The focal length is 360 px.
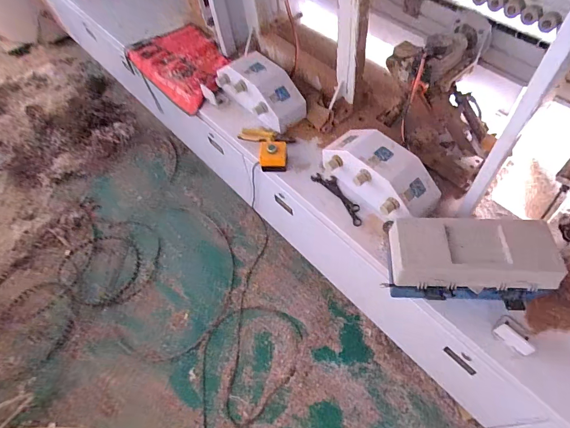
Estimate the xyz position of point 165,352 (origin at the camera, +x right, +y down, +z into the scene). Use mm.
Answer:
(-454, 536, 1435)

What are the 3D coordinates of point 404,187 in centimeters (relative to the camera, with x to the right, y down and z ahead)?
(31.3, -7.0, 89.6)

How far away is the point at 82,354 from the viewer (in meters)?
1.46

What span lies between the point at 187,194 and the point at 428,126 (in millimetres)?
1209

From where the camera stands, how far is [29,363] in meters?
1.45

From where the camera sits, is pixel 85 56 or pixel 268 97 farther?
pixel 85 56

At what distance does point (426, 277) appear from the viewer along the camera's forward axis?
0.76 meters

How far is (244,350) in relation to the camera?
1.39 meters

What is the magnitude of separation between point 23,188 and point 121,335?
39.72 inches

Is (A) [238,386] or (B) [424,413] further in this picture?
(A) [238,386]

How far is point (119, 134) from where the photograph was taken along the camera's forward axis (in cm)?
206.0

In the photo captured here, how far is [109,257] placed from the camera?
65.44 inches

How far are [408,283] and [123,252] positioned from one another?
1.34 metres

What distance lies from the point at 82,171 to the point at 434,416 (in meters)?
1.96

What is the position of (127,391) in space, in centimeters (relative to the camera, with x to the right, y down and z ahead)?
(-56.7, 64.8, 137.5)

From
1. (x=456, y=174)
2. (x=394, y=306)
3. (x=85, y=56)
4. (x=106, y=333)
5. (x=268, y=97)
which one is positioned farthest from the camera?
(x=85, y=56)

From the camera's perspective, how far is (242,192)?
5.252 ft

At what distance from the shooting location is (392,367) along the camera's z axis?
1.28 meters

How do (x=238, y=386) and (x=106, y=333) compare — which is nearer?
(x=238, y=386)

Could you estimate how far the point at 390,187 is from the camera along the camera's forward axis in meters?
0.90

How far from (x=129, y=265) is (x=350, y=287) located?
0.96m

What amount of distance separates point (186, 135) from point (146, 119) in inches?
16.22

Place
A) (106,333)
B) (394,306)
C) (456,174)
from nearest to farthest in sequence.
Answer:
1. (456,174)
2. (394,306)
3. (106,333)
